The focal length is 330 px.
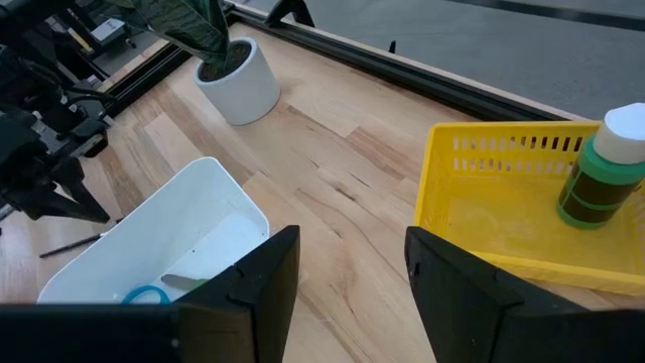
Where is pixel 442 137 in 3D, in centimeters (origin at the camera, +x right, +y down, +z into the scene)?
(10.1, -3.9, 27.6)

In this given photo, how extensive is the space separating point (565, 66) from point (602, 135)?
1.531 m

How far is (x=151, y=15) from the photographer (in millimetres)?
324

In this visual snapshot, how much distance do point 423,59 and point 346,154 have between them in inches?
59.94

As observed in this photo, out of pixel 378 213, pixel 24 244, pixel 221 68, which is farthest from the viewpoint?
pixel 24 244

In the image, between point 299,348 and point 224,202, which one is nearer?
point 299,348

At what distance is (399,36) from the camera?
1.853 meters

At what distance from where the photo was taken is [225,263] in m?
0.332

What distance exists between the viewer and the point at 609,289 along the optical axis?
0.674 ft

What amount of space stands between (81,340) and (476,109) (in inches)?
13.81

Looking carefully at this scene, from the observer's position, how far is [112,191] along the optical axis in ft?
1.562

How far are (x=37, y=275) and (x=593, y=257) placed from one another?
602mm

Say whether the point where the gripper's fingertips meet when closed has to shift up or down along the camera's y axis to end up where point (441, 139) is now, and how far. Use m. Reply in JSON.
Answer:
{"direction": "up", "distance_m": 0.056}

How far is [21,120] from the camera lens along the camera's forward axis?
1.098 feet

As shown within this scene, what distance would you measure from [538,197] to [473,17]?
5.996ft

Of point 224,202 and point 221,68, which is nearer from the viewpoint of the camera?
point 224,202

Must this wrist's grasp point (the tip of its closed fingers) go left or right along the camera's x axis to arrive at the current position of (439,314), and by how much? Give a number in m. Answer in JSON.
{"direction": "right", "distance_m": 0.018}

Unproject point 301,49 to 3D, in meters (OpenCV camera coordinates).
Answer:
(-0.033, -0.212, 0.517)

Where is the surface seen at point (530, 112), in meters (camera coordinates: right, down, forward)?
(0.191, -0.066, 0.299)

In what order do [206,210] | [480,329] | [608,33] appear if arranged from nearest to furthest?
1. [480,329]
2. [206,210]
3. [608,33]

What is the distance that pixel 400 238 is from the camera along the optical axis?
290 millimetres

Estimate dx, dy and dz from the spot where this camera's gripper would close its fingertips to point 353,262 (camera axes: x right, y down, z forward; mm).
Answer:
(17, 52, 182)

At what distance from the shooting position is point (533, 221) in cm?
25.8

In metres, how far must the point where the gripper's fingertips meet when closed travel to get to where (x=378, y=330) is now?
0.176

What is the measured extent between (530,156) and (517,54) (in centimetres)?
152.6

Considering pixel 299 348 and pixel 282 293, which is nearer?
pixel 282 293

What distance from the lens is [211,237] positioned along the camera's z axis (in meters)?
0.357
